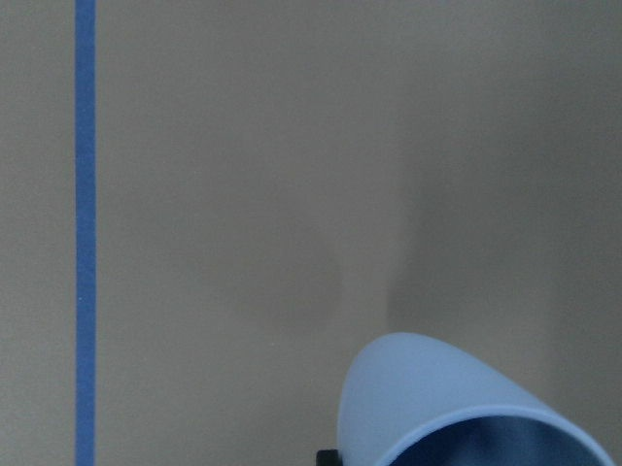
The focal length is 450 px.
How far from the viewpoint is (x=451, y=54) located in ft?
0.866

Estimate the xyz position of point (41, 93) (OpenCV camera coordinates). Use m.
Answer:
(-0.140, -0.074, 0.234)

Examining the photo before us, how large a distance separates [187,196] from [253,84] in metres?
0.072

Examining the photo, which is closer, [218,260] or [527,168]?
[218,260]

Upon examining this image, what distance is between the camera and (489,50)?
0.267 meters

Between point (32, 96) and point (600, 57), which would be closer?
point (32, 96)

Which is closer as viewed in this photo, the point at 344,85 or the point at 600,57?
the point at 344,85

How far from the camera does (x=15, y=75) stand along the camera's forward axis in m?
0.231

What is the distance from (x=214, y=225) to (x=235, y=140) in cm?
4.9

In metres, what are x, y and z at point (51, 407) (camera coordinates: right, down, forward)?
(-0.140, 0.092, 0.242)

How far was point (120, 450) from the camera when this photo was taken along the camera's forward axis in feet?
0.816

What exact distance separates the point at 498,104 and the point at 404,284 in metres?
0.121

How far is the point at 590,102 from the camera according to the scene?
0.915 feet

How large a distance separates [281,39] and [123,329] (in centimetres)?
18.1

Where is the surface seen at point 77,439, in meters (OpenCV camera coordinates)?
(-0.127, 0.111, 0.245)

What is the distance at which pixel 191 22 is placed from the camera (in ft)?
0.797

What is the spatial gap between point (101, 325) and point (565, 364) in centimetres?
27.9

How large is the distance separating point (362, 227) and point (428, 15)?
129mm

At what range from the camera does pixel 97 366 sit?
0.802ft

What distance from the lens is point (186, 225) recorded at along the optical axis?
0.248 m

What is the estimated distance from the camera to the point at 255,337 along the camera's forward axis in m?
0.256
